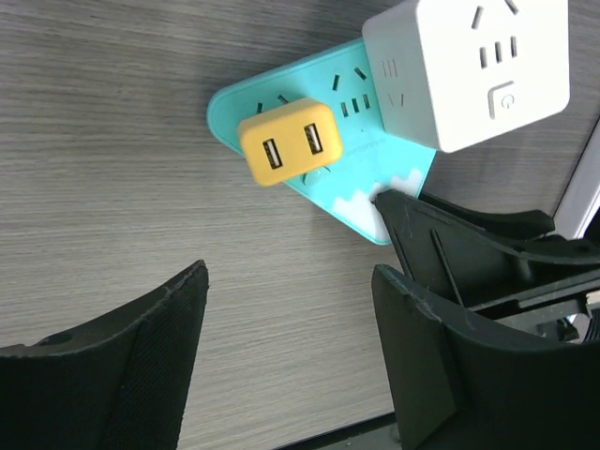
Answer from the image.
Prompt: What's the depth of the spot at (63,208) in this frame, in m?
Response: 0.197 m

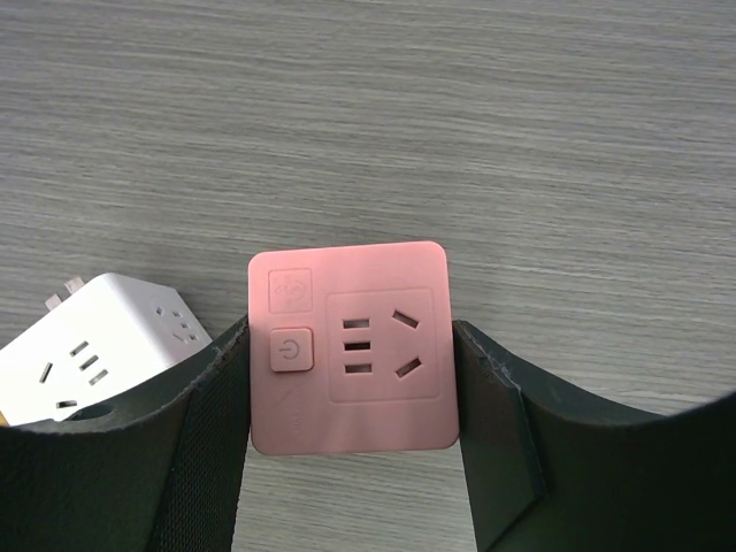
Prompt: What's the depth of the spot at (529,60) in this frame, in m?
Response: 0.229 m

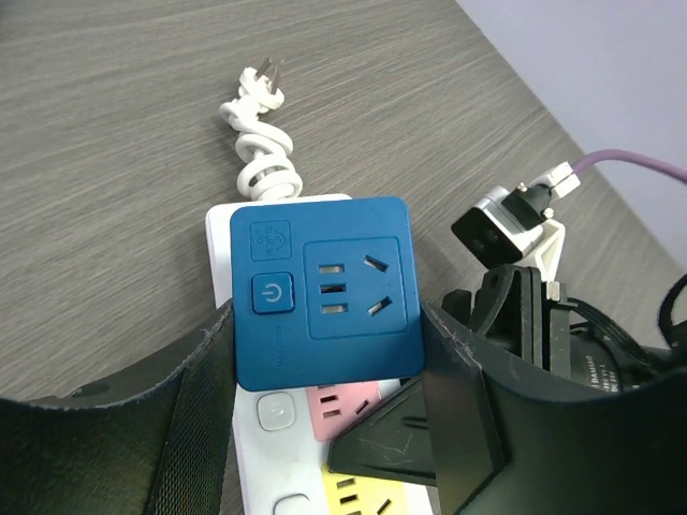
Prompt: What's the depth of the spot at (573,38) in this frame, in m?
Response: 0.467 m

